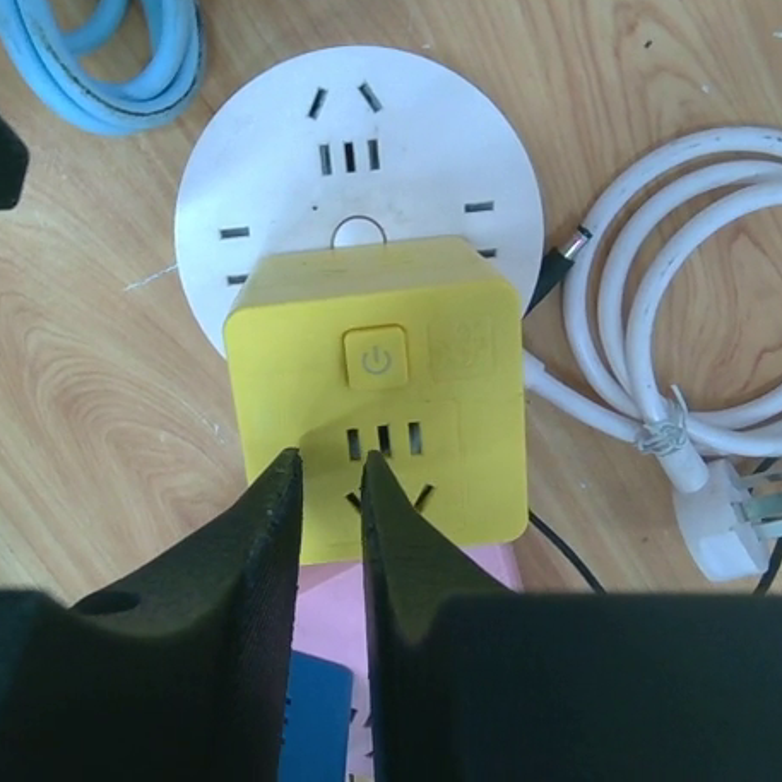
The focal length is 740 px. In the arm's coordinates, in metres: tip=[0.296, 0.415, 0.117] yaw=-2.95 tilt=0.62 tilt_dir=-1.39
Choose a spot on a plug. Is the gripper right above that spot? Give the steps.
Plug: pixel (738, 512)
Going straight down, the gripper lands at: (332, 457)
Offset right in the picture ~ 0.121 m
Offset up in the picture ~ -0.042 m
Picture right, in the arm's axes = (cos(yaw), sin(yaw)) = (cos(-2.95), sin(-2.95)) = (-0.982, -0.190)
Picture up, in the arm's axes = (-sin(yaw), cos(yaw)) = (0.190, -0.982)
Move = offset right * picture right + offset up * picture up = 0.121 * (-0.982, -0.190) + (-0.042) * (0.190, -0.982) = (-0.127, 0.018) m
New position = tip + move = (0.296, 0.415) + (-0.127, 0.018) = (0.169, 0.433) m
Length of the move = sqrt((-0.127)**2 + 0.018**2) = 0.128 m
Lined up (within 0.02 m)? 0.128 >= 0.02, so no
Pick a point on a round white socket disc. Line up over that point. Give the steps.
Round white socket disc: pixel (360, 153)
Going straight down, the gripper lands at: (332, 457)
Offset right in the picture ~ 0.005 m
Offset up in the picture ~ 0.062 m
Picture right, in the arm's axes = (cos(yaw), sin(yaw)) = (cos(-2.95), sin(-2.95)) = (-0.982, -0.190)
Picture up, in the arm's axes = (-sin(yaw), cos(yaw)) = (0.190, -0.982)
Move = offset right * picture right + offset up * picture up = 0.005 * (-0.982, -0.190) + 0.062 * (0.190, -0.982) = (0.007, -0.062) m
New position = tip + move = (0.296, 0.415) + (0.007, -0.062) = (0.303, 0.353) m
Length of the move = sqrt(0.007**2 + (-0.062)**2) = 0.062 m
Lined up to begin with (within 0.02 m)? 0.062 >= 0.02, so no
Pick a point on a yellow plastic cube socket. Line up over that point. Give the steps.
Yellow plastic cube socket: pixel (375, 344)
Going straight down, the gripper lands at: (332, 457)
Offset right in the picture ~ 0.009 m
Offset up in the picture ~ 0.024 m
Picture right, in the arm's axes = (cos(yaw), sin(yaw)) = (cos(-2.95), sin(-2.95)) = (-0.982, -0.190)
Picture up, in the arm's axes = (-sin(yaw), cos(yaw)) = (0.190, -0.982)
Move = offset right * picture right + offset up * picture up = 0.009 * (-0.982, -0.190) + 0.024 * (0.190, -0.982) = (-0.004, -0.025) m
New position = tip + move = (0.296, 0.415) + (-0.004, -0.025) = (0.292, 0.390) m
Length of the move = sqrt((-0.004)**2 + (-0.025)**2) = 0.025 m
Lined up to begin with (within 0.02 m)? 0.025 >= 0.02, so no
